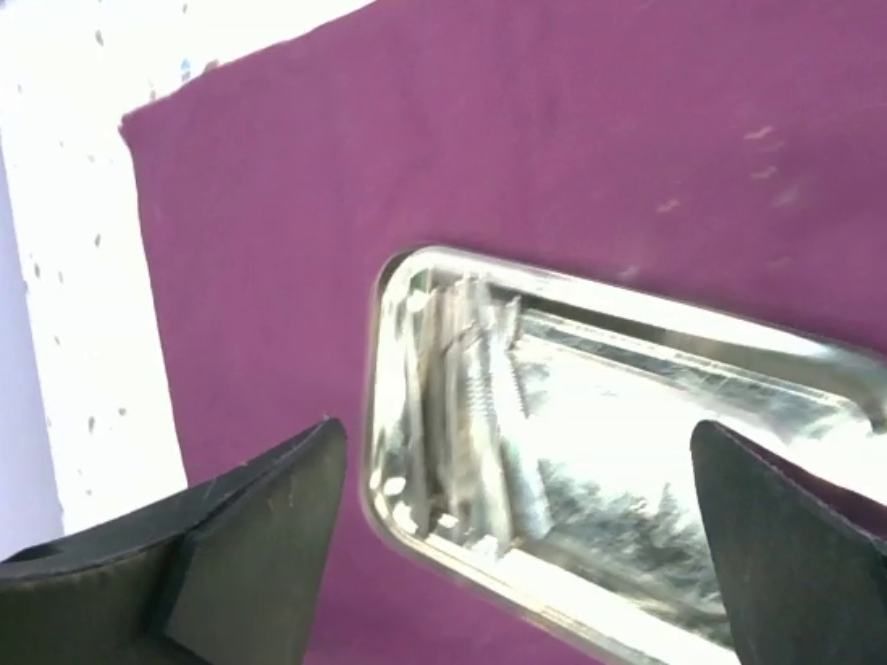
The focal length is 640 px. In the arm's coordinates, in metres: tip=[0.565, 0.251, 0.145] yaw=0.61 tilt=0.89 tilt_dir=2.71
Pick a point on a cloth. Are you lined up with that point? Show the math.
Cloth: at (786, 139)
Spot straight below the gripper: (683, 363)
Gap right in the picture: about 0.036 m
Gap up in the picture: about 0.082 m
Picture right, in the arm's axes = (cos(yaw), sin(yaw)) = (cos(0.61), sin(0.61)) = (0.820, 0.573)
Picture up, in the arm's axes = (-sin(yaw), cos(yaw)) = (-0.573, 0.820)
Move = gap right * picture right + gap up * picture up = 0.036 * (0.820, 0.573) + 0.082 * (-0.573, 0.820) = (-0.017, 0.088) m
Target = tip + move = (0.565, 0.251) + (-0.017, 0.088) = (0.548, 0.339) m
Length of the move = sqrt((-0.017)^2 + 0.088^2) = 0.090 m
Lined up (within 0.02 m)? 0.090 >= 0.02, so no
